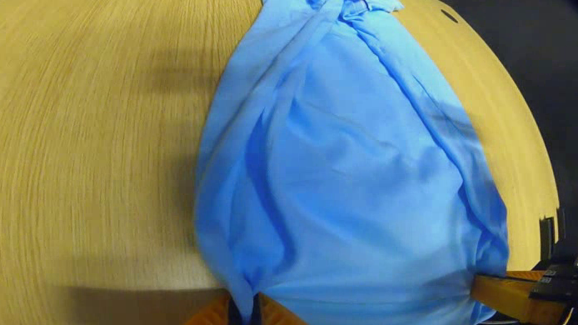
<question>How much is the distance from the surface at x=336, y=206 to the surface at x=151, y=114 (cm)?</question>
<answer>12.2 cm</answer>
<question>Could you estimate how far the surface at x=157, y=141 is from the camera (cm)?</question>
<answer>13.5 cm</answer>
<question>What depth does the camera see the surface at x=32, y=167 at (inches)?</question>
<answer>4.1 in</answer>
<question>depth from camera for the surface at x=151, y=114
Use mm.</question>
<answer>140 mm</answer>
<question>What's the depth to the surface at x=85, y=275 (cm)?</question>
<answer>9.4 cm</answer>
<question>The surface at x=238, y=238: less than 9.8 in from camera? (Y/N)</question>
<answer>Y</answer>
